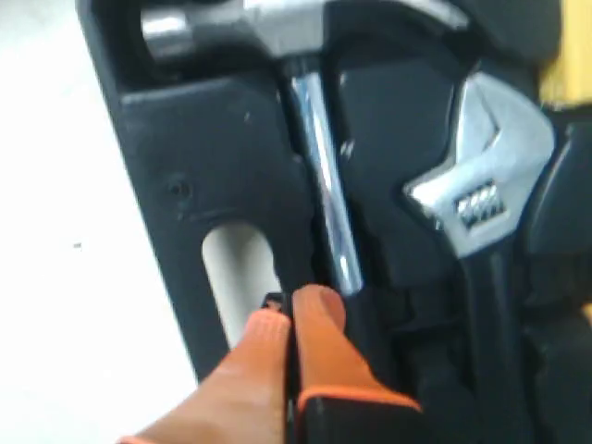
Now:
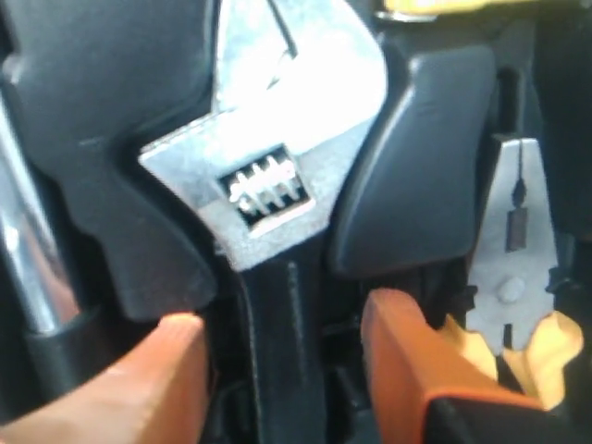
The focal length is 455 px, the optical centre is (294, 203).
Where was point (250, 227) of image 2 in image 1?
[468, 229]
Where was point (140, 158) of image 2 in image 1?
[413, 192]
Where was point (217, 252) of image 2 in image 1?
[444, 248]
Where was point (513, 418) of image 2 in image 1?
on the gripper
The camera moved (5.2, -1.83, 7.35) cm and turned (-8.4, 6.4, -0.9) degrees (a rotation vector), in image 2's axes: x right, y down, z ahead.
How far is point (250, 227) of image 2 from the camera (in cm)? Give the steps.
Match in image 1: (468, 229)
Lens distortion: small
Corrected for the turn = (468, 229) rotated by (8.4, -6.4, 0.9) degrees = (412, 165)
Parallax in x = 412 − 250 = 162 px
Pixels from centre = 412 − 294 = 118 px
Depth = (focal length × move right − pixels from centre × move ahead) ÷ parallax = (455 × 5.2 − 118 × 7.35) ÷ 162 = (2366 − 867.3) ÷ 162 = 1498.7 ÷ 162 = 9.3 cm
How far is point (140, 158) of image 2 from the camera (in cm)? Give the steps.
Match in image 1: (413, 192)
Lens distortion: small
Corrected for the turn = (413, 192) rotated by (8.4, -6.4, 0.9) degrees = (362, 127)
Parallax in x = 362 − 140 = 222 px
Pixels from centre = 362 − 294 = 68 px
Depth = (focal length × move right − pixels from centre × move ahead) ÷ parallax = (455 × 5.2 − 68 × 7.35) ÷ 222 = (2366 − 499.8) ÷ 222 = 1866.2 ÷ 222 = 8.4 cm
